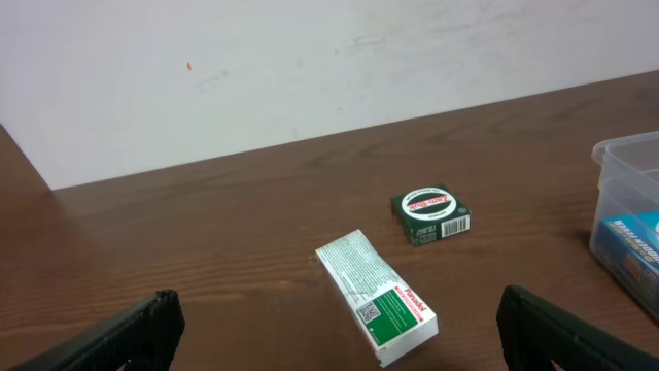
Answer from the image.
Which edge of the photo, left or right, is the container seen at (625, 228) farther from? Answer in JSON.
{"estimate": "left"}
If the camera rolled a full turn around its lens axis, which side of the image would the container seen at (625, 228) be on, right or left? Answer in JSON.
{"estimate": "right"}
